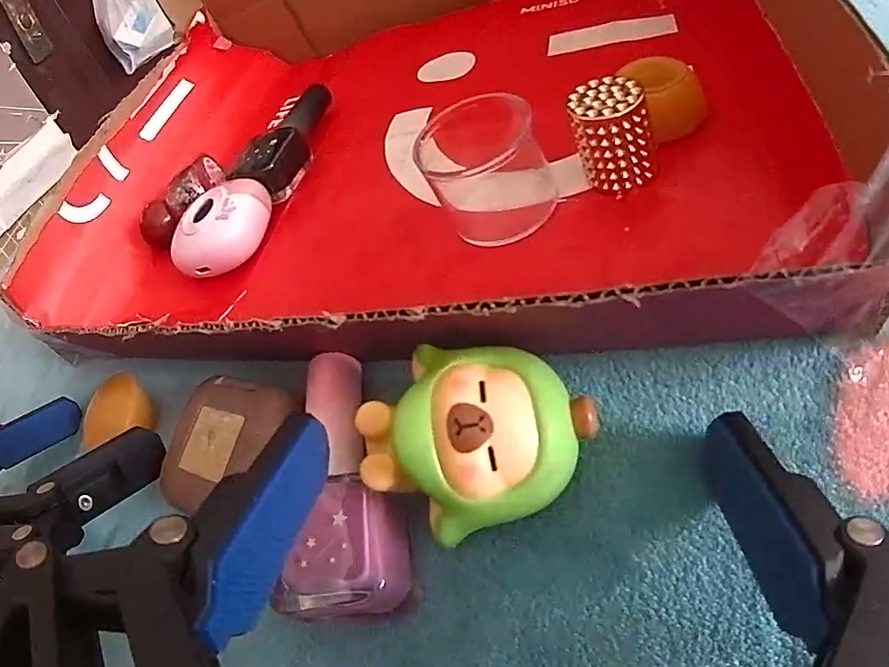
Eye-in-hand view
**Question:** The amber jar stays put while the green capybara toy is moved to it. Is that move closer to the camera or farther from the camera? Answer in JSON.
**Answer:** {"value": "farther"}

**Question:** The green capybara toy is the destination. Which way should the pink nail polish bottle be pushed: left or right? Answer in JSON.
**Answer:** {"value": "right"}

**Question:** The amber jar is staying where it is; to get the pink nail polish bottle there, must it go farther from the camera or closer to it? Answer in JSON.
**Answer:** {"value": "farther"}

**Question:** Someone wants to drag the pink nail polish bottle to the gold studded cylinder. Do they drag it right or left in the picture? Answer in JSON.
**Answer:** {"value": "right"}

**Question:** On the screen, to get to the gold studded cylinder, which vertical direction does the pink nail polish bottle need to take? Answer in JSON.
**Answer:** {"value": "up"}

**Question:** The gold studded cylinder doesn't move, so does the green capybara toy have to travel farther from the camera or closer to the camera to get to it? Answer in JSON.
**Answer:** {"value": "farther"}

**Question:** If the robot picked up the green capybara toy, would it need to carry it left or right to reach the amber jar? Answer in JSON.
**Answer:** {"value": "right"}

